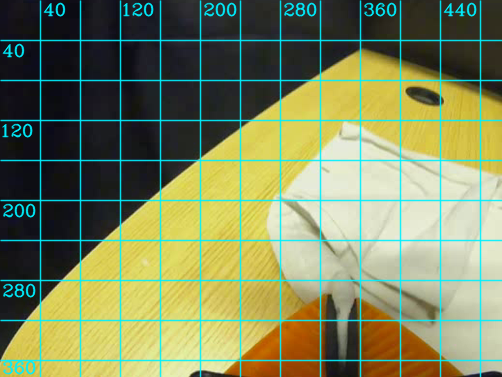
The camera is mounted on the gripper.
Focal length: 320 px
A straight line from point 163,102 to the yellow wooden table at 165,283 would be 537 mm long.
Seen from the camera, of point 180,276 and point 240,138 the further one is point 240,138.
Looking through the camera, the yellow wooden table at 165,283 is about 181 mm away.
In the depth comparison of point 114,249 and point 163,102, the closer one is point 114,249.
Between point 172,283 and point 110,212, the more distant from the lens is point 110,212.
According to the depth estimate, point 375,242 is 185 mm from the camera.
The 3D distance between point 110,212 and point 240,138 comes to 478 mm.
